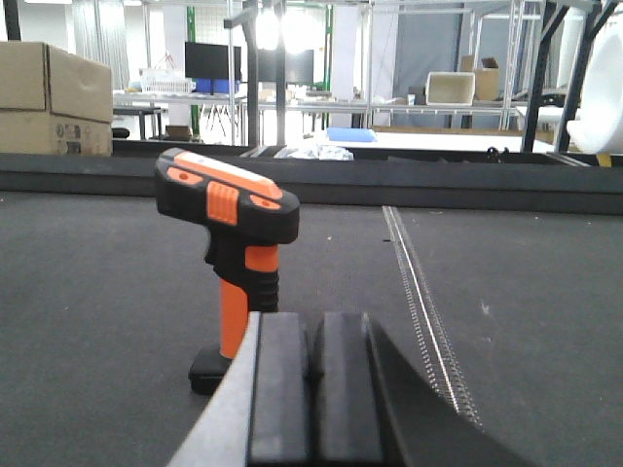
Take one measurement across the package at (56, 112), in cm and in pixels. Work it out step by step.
Actual span: about 21.2 cm
Endpoints: (56, 48), (56, 153)
Span in pixels = 153 - 48 = 105 px
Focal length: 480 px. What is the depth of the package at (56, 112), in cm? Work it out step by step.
Distance = focal length * actual span / span in pixels = 480 * 21.2 / 105 = 96.9 cm
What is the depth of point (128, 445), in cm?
32.8
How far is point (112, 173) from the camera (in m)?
0.966
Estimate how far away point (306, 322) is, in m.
0.505
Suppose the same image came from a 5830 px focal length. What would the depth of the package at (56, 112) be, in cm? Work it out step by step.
Distance = focal length * actual span / span in pixels = 5830 * 21.2 / 105 = 1177.1 cm
